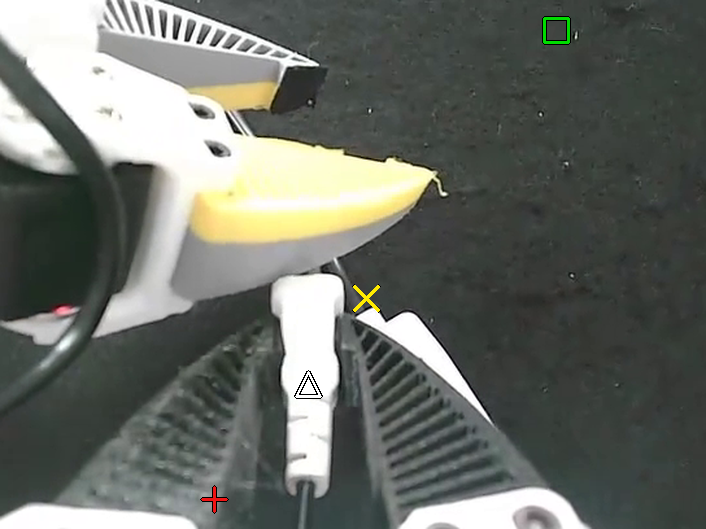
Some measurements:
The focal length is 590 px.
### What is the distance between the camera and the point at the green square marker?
9.7 inches.

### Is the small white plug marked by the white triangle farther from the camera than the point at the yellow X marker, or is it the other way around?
The point at the yellow X marker.

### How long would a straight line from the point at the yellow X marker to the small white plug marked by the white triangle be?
3.6 inches.

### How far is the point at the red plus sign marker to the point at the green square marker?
9.3 inches.

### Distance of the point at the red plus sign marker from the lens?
3.2 inches.

